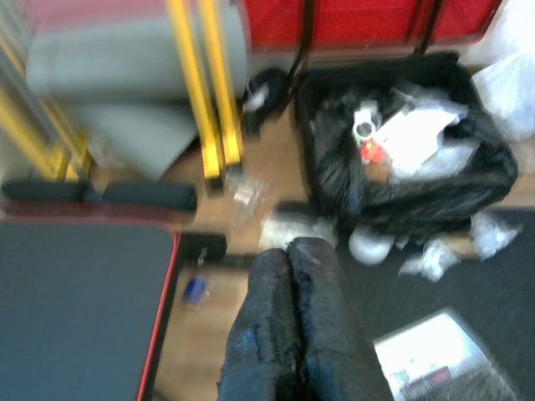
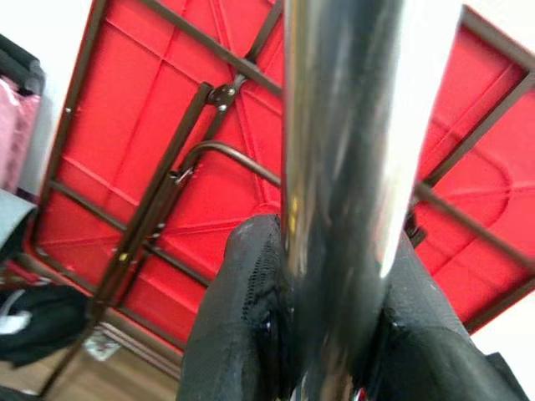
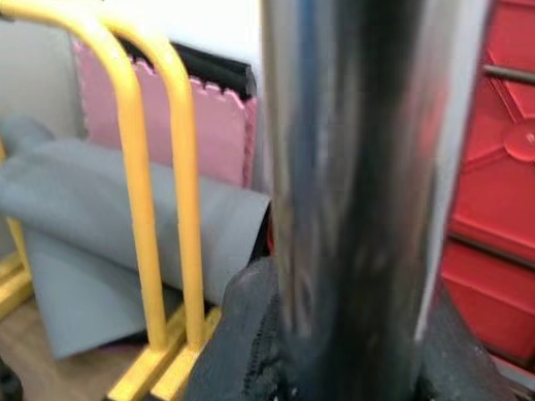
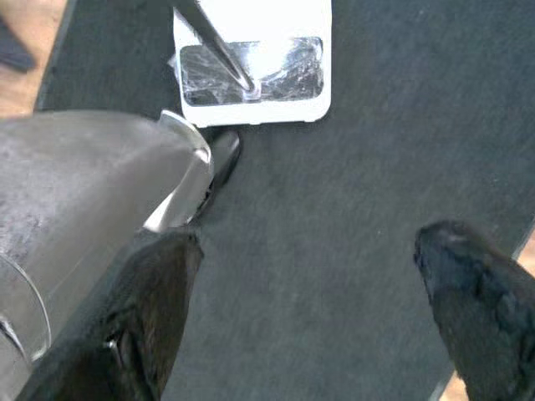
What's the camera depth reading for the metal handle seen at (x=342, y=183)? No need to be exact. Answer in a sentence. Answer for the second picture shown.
Looking through the camera, the metal handle seen at (x=342, y=183) is about 6 cm away.
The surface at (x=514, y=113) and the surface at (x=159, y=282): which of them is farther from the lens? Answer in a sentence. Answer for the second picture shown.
Comparing how far the surface at (x=514, y=113) and the surface at (x=159, y=282) are from the camera, the farther is the surface at (x=159, y=282).
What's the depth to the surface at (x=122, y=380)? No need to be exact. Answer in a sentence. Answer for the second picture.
The surface at (x=122, y=380) has a depth from the camera of 89 cm.
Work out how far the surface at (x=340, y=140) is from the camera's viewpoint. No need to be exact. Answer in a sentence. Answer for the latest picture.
Seen from the camera, the surface at (x=340, y=140) lies at a depth of 56 cm.
